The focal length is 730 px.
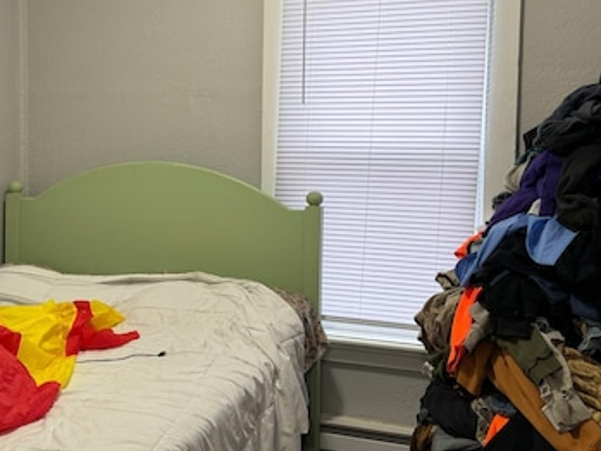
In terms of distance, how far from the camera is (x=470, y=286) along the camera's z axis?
2.11 m

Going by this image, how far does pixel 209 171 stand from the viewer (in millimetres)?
3030

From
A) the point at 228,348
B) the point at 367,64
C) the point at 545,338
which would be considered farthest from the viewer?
the point at 367,64

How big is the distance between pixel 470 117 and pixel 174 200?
1.23 metres

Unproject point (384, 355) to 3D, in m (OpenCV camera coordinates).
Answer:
(0.32, 0.51, 2.98)

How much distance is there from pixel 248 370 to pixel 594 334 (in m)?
0.97

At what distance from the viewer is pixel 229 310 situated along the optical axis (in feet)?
8.73

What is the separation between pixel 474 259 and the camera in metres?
2.17

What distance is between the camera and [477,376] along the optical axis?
202cm

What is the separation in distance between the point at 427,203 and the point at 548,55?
693 mm

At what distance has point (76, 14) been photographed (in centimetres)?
321

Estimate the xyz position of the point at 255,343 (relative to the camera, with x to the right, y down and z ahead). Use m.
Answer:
(-0.15, 0.39, 2.47)

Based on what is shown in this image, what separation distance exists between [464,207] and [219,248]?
3.20 ft

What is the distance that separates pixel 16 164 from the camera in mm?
3326

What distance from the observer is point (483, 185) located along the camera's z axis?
2840mm

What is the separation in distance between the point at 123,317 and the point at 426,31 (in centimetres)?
158

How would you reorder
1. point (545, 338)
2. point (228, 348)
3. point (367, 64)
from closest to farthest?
point (545, 338), point (228, 348), point (367, 64)

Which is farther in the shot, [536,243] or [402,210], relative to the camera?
[402,210]

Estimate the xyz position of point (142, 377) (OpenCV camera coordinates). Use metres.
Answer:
(-0.46, 0.44, 2.13)

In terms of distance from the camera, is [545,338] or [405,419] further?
[405,419]

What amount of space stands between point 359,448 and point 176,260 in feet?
3.42

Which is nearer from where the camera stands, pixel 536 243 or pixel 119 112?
pixel 536 243

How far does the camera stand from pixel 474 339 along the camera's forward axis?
1958 millimetres
